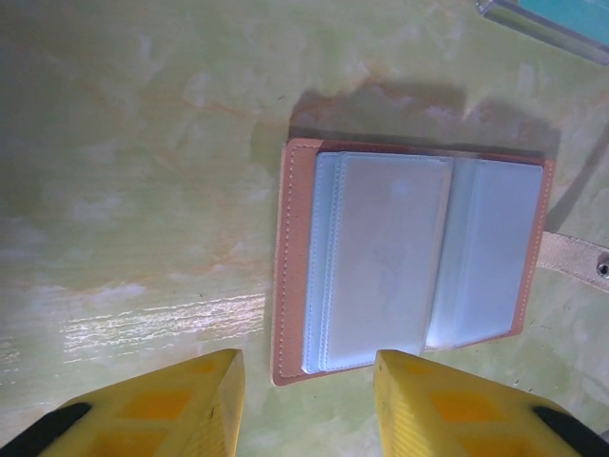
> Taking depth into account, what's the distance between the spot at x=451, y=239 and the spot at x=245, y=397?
4.6 in.
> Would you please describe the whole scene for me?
An open pinkish card holder with clear plastic sleeves lies on a green and tan marbled surface, with a snap strap sticking out to its right. Two yellow gripper fingers reach in from the bottom edge. Part of a clear and teal object shows in the top right corner.
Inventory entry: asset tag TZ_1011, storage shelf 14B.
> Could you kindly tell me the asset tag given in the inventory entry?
The asset tag is TZ_1011.
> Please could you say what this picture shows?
It shows a gripper's two yellow fingers near an open pinkish card holder with clear plastic sleeves on a marbled surface.
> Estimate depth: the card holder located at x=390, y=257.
6.4 in.
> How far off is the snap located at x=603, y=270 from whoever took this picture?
7.5 in.
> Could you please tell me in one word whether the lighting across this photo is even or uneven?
Uneven
